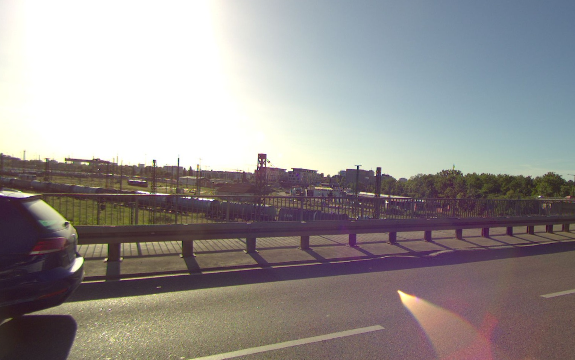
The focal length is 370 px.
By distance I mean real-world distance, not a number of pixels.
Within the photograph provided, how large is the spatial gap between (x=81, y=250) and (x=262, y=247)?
191 inches

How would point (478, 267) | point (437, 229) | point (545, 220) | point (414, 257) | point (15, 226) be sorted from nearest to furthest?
point (15, 226) → point (478, 267) → point (414, 257) → point (437, 229) → point (545, 220)

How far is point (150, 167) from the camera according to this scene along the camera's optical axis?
2554 inches

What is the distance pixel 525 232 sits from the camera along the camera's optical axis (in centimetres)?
1196

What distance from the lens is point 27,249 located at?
3716 mm

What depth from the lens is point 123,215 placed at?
4.17 metres

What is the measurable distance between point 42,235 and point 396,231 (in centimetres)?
916

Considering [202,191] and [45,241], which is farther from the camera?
[202,191]

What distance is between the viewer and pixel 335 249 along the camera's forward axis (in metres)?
8.39

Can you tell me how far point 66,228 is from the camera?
3.93 metres

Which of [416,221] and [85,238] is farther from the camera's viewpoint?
[416,221]

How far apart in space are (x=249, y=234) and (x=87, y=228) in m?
4.36

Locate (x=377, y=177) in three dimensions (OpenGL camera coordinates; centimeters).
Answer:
(887, 20, -3590)

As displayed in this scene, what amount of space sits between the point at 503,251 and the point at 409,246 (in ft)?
7.70

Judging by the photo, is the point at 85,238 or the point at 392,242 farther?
the point at 392,242

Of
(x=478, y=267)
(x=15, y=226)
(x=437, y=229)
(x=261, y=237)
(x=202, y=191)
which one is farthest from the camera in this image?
(x=437, y=229)

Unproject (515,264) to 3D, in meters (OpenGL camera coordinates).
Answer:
(4.79, -1.69, -7.39)

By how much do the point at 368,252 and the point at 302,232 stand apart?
63.7 inches

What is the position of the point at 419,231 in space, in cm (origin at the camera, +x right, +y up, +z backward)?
(413, -152, -1125)

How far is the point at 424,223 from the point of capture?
9.90 meters

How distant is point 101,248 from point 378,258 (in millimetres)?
5586

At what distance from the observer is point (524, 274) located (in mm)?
6355

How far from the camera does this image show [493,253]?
8.51m
